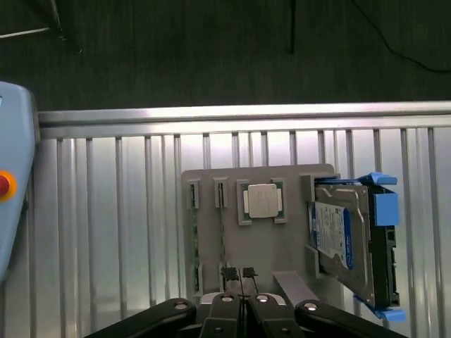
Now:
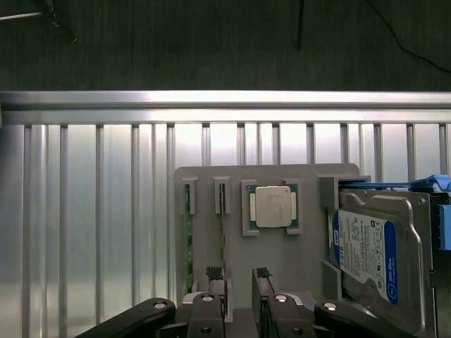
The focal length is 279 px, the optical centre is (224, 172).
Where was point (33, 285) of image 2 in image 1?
[68, 271]
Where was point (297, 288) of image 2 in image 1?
[285, 268]
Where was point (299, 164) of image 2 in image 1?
[284, 165]
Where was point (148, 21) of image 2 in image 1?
[148, 31]
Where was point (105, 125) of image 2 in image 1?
[123, 137]
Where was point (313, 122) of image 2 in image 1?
[295, 130]
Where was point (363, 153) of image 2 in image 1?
[338, 154]
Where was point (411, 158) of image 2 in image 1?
[378, 158]
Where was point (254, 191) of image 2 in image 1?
[246, 189]
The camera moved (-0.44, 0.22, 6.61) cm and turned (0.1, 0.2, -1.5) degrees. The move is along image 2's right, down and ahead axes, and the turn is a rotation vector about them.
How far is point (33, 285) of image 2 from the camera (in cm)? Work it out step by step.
Match in image 1: (68, 271)
Lens distortion: small
Without the rotation = (68, 271) rotated by (-0.1, -0.2, 1.5) degrees = (64, 268)
Parallax in x = 64 − 33 = 31 px
Pixels from centre = 64 − 224 = -160 px
Depth = (focal length × move right − pixels from centre × move ahead) ÷ parallax = (279 × (-0.44) − (-160) × 6.61) ÷ 31 = (-122.76 − (-1057.6)) ÷ 31 = 934.84 ÷ 31 = 30.2 cm
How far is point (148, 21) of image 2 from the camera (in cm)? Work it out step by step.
Match in image 1: (148, 31)
Lens distortion: small
Without the rotation = (148, 31) rotated by (-0.1, -0.2, 1.5) degrees = (151, 30)
Parallax in y = 30 − 21 = 9 px, too small to triangulate
Estimated depth ≈ 115.6 cm
